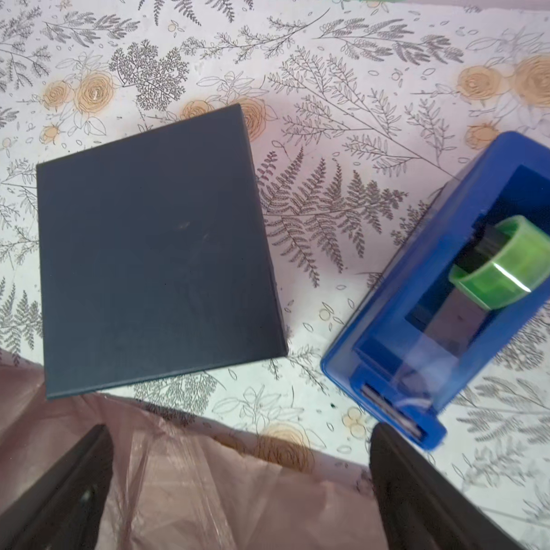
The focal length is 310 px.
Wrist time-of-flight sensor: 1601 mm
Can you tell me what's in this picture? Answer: A dark, flat square object and a blue tape dispenser with a green roll lie on a surface covered in a plant print, with black gripper fingers at the bottom edge.
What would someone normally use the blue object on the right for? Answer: It is used to hold a roll of sticky tape and cut off pieces.
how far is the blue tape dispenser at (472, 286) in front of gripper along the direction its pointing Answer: 6.2 cm.
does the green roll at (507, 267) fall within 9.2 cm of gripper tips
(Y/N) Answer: N.
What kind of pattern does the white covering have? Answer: It is printed with ferns, leafy sprigs and orange-tan flowers.
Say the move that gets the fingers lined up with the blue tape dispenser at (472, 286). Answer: 11.0 cm to the right, then 1.6 cm up.
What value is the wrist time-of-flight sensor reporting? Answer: It is reporting 1601 mm.
